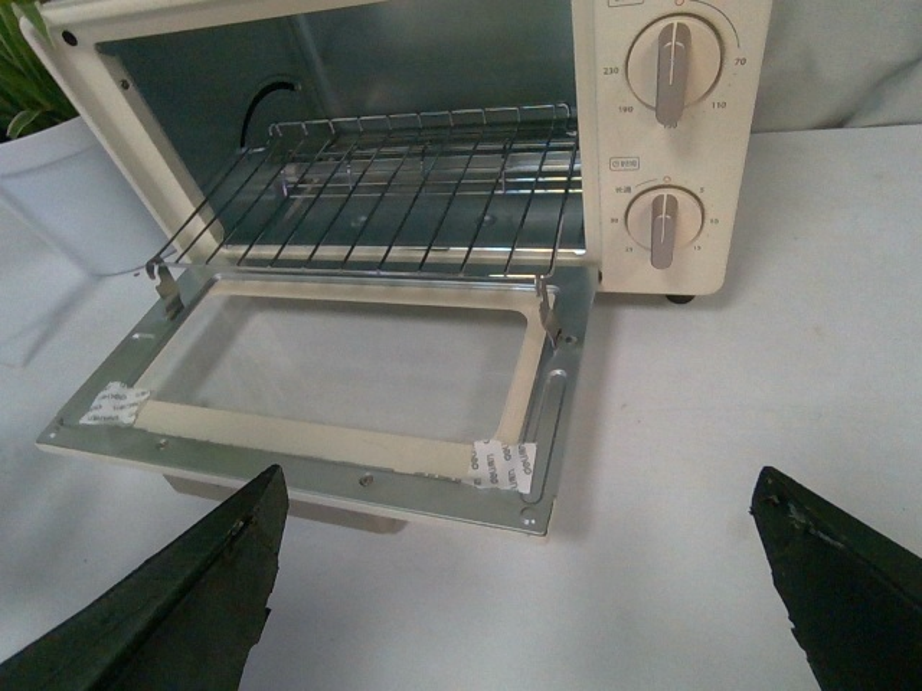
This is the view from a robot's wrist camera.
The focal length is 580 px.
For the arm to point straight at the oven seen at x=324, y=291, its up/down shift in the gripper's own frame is 0.077 meters down.
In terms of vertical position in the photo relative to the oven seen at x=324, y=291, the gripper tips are further down.
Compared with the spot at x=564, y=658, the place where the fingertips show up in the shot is higher.
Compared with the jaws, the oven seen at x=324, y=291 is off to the left.
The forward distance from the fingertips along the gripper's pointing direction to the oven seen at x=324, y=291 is 0.254 meters.
